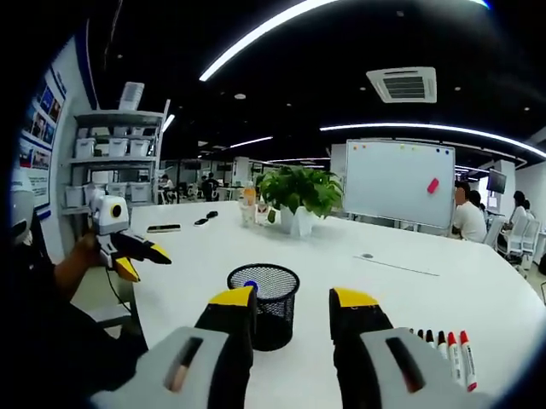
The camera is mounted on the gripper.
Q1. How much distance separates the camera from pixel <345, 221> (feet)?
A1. Approximately 3.7 ft.

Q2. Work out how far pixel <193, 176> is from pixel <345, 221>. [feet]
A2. Approximately 17.5 ft.

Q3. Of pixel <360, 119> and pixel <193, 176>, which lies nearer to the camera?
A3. Pixel <360, 119>.

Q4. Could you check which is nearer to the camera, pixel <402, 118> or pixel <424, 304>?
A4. Pixel <424, 304>.

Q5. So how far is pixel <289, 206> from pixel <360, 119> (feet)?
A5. Approximately 12.2 ft.

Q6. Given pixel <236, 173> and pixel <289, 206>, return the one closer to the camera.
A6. Pixel <289, 206>.

